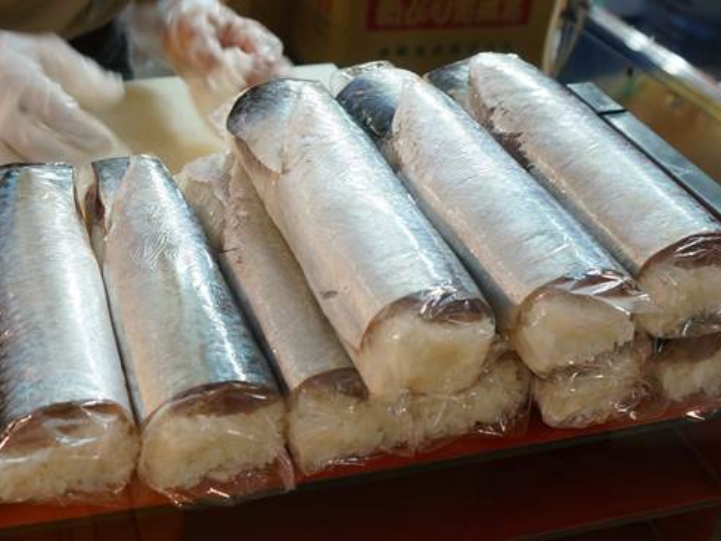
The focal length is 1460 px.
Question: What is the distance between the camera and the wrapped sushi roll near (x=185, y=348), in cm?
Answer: About 70.6 cm.

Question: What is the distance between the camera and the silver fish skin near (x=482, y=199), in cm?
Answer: About 75.5 cm.

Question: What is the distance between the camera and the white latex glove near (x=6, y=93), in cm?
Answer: About 98.3 cm.

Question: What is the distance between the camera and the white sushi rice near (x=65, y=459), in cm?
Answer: About 68.1 cm.

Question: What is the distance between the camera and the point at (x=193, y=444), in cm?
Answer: About 69.3 cm.

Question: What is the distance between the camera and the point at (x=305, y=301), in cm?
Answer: About 75.1 cm.

